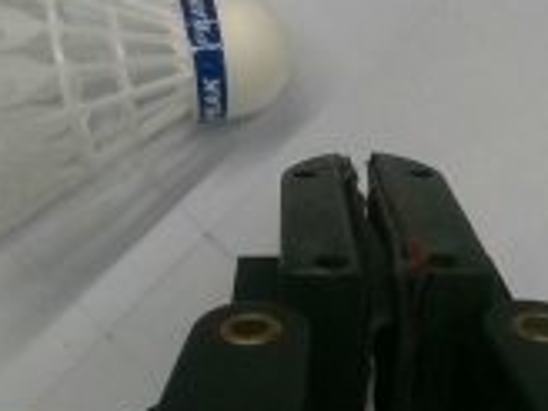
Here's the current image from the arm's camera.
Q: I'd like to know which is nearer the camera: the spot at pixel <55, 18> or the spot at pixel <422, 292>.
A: spot at pixel <422, 292>
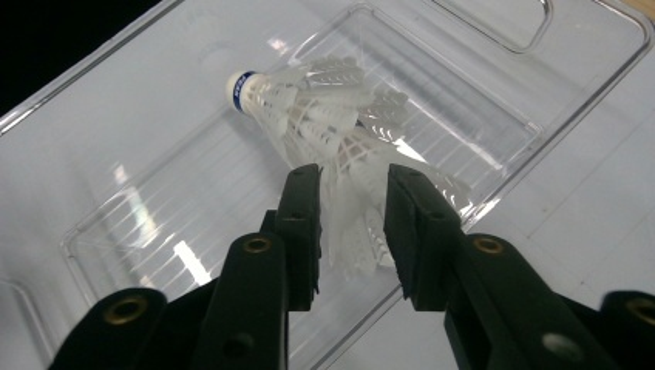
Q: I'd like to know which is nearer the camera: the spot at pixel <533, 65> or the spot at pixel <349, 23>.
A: spot at pixel <533, 65>
